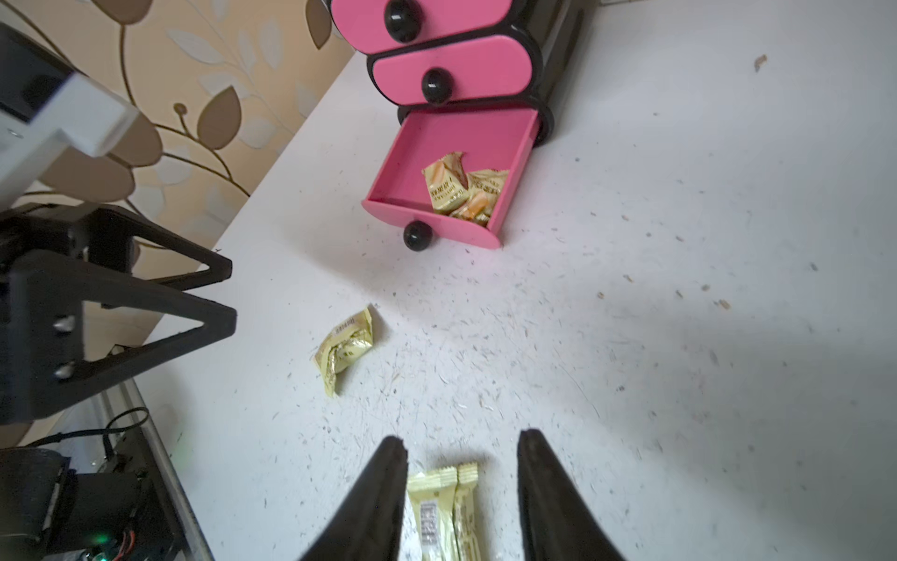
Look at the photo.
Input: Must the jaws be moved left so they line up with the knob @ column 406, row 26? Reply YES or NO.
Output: YES
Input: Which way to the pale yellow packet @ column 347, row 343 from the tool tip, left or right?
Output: left
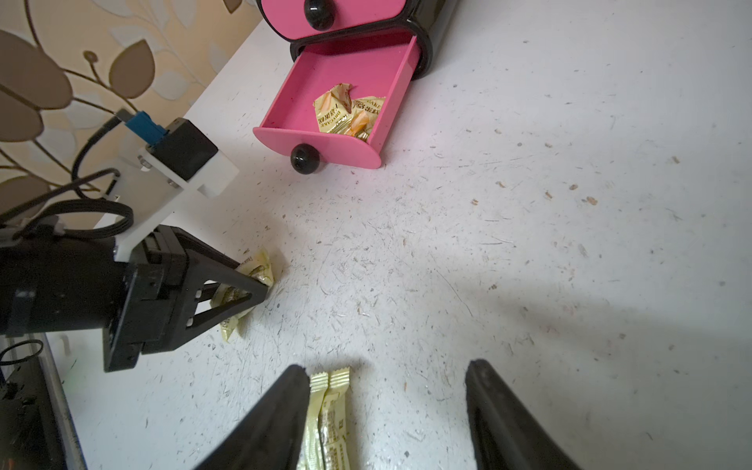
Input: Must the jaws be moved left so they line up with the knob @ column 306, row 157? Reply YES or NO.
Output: YES
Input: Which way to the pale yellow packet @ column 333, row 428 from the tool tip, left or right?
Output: left
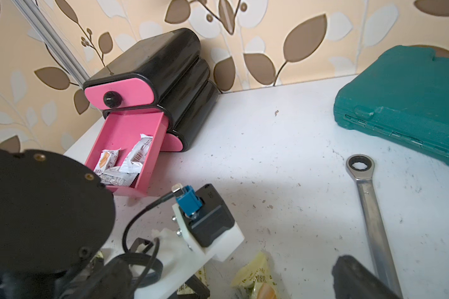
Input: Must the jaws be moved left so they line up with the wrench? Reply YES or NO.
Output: NO
